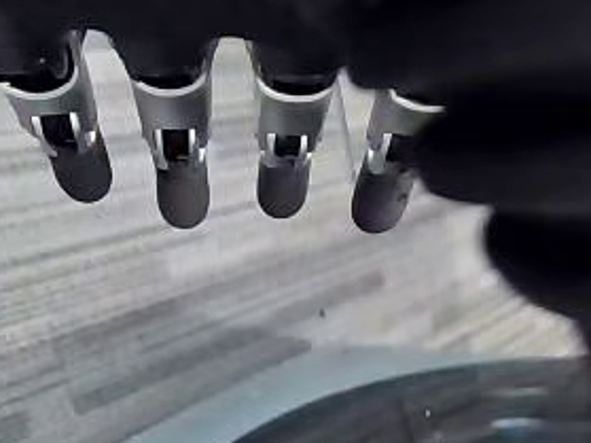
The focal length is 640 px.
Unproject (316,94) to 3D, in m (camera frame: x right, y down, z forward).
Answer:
(0.005, -0.028, 0.148)

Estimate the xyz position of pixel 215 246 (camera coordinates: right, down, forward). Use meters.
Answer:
(-0.091, 0.030, 0.722)

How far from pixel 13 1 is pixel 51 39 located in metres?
0.01

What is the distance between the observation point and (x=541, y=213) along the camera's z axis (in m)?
0.08

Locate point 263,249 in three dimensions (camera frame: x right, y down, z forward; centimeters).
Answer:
(-3.9, 3.4, 76.6)

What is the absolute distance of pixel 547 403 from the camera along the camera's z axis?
1.187 feet

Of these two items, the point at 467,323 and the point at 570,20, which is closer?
the point at 570,20

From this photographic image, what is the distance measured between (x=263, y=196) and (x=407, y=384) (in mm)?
266

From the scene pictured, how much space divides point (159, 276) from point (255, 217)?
0.14 meters

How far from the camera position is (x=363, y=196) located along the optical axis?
17.7 cm

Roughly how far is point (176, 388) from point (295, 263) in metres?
0.21

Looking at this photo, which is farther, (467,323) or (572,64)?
(467,323)

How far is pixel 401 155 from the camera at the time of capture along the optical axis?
0.476ft

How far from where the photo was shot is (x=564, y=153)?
0.225 feet

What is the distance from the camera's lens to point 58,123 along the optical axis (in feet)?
0.50

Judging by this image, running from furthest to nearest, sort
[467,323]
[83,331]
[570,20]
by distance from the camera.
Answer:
[467,323]
[83,331]
[570,20]

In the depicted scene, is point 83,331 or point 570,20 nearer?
point 570,20

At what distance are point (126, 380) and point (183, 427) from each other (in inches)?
3.10

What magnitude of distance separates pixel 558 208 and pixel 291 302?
2.372ft

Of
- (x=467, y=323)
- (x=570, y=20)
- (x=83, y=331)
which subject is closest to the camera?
(x=570, y=20)

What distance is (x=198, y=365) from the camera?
2.311 ft

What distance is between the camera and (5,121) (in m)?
0.58

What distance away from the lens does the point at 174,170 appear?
0.18m
